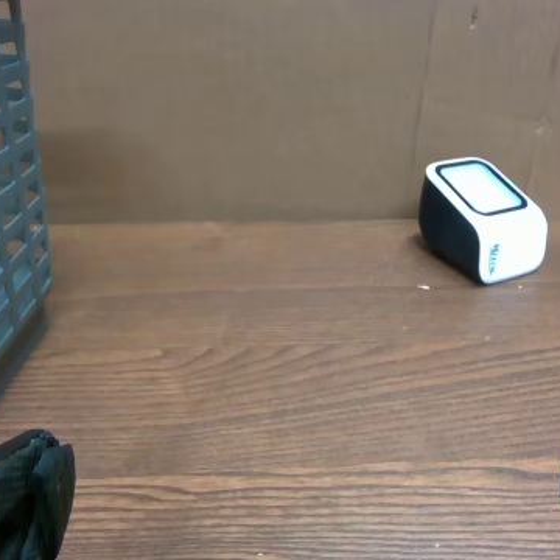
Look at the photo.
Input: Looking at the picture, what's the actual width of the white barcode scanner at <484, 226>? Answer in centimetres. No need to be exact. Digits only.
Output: 14
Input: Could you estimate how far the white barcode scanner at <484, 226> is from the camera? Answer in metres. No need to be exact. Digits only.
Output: 0.47
